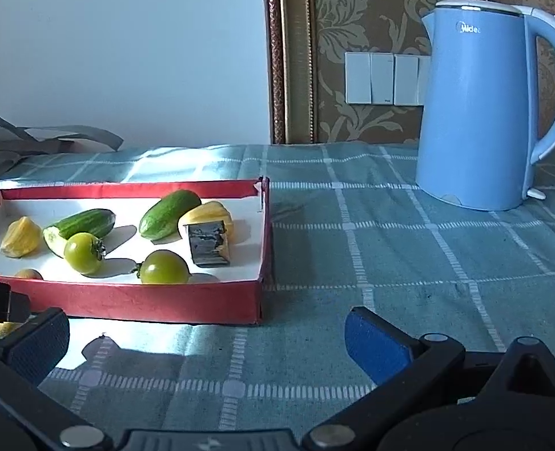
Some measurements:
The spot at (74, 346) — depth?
25.5 centimeters.

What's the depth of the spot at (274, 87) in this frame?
68.5 centimeters.

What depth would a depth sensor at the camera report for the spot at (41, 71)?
73.8 centimeters.

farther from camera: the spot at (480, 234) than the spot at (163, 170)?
No.

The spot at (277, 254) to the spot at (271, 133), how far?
40.1 centimeters.

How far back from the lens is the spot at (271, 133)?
72.8 centimeters.

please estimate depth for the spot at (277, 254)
37.0 centimeters.

